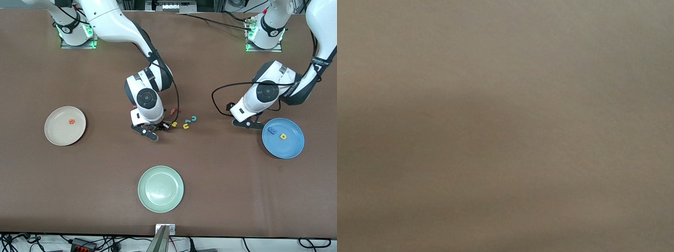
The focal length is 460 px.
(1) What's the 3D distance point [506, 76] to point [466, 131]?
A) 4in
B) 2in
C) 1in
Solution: C
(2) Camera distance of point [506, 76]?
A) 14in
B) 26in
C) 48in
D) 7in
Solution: D
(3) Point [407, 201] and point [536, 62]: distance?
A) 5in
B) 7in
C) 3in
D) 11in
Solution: C
